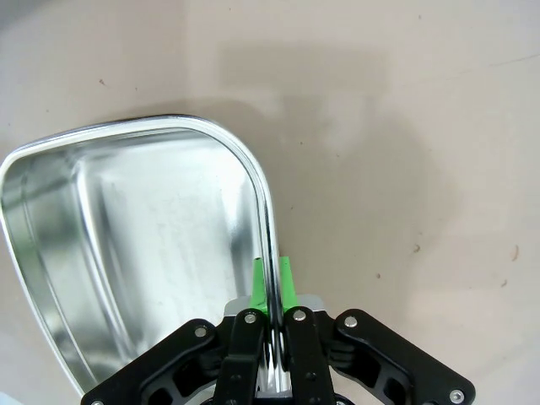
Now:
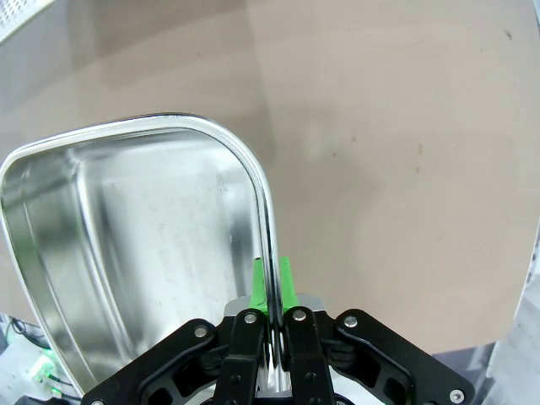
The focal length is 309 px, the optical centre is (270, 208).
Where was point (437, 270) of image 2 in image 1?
[492, 388]
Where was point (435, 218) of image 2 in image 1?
[510, 338]
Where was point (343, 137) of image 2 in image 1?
[398, 248]
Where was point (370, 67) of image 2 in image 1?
[462, 100]
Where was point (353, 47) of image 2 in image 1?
[428, 55]
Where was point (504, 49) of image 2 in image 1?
out of view
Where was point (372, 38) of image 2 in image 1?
[465, 36]
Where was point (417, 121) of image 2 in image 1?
[523, 205]
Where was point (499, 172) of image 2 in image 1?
out of view
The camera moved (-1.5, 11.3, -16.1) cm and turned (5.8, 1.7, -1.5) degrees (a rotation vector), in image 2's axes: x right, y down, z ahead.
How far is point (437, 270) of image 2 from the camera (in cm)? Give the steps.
Same point in image 1: (492, 388)
Lens distortion: too large to triangulate
Depth ≈ 34.3 cm
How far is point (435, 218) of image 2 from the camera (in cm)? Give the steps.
Same point in image 1: (510, 338)
Lens distortion: too large to triangulate
Depth ≈ 32.9 cm
